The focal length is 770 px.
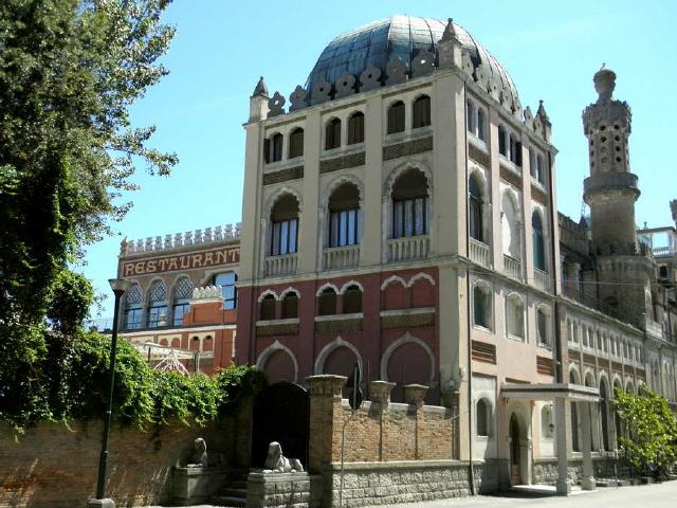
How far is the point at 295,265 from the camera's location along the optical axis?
1201 inches

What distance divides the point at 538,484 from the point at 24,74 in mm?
23445

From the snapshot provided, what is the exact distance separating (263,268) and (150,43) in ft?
42.9

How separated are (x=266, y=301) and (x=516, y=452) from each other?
11389 millimetres

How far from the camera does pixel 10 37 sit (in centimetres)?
1589

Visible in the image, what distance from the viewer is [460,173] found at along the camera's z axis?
1088 inches

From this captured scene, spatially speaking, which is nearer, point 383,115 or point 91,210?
point 91,210

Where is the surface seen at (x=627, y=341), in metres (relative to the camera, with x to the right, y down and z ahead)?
(16.26, 4.90, 43.19)

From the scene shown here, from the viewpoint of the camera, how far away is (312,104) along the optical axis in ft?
105

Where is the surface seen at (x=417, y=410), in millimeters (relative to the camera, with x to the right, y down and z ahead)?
(2419, 4790, 23594)

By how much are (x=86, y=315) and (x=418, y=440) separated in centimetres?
1088

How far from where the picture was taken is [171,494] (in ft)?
66.1

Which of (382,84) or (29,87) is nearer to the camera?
(29,87)

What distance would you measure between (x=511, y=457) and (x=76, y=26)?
21200 millimetres

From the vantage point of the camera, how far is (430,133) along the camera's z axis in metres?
28.4

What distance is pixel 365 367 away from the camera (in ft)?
90.6

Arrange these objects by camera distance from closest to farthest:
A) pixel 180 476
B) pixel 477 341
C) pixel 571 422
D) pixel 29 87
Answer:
1. pixel 29 87
2. pixel 180 476
3. pixel 477 341
4. pixel 571 422

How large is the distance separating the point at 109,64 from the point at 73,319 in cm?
606

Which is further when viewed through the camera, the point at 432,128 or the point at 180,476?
the point at 432,128

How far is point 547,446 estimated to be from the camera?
31094mm

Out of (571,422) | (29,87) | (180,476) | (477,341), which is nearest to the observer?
(29,87)

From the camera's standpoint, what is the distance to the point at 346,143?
3047 centimetres

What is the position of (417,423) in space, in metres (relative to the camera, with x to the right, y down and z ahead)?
(2.41, 5.20, 23.53)
